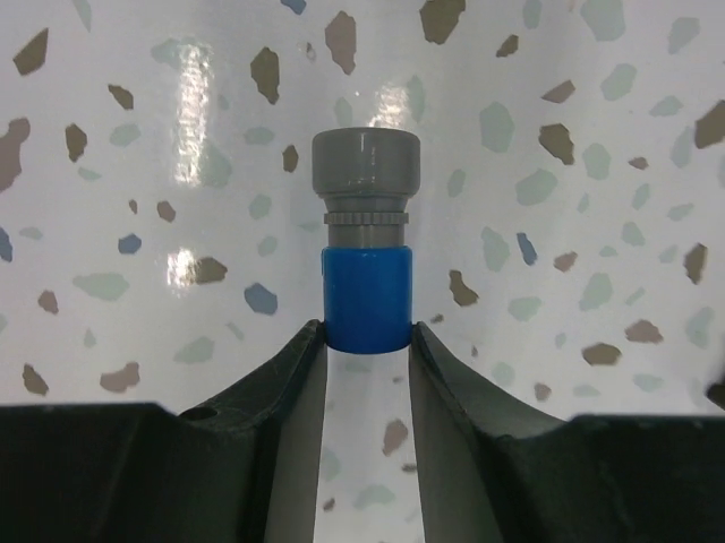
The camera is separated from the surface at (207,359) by twenty centimetres.
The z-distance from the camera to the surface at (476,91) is eighteen centimetres.
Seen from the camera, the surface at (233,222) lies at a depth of eighteen centimetres.
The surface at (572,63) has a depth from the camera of eighteen centimetres.
